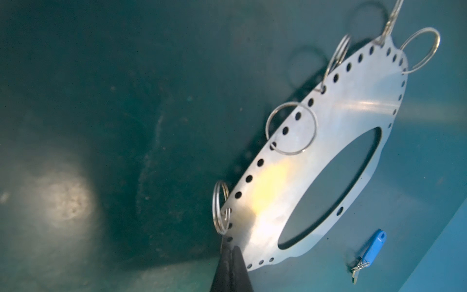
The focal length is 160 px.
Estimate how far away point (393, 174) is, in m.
0.164
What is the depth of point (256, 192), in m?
0.091
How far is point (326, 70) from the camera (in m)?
0.084
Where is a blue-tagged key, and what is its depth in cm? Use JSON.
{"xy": [372, 252], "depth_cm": 20.4}
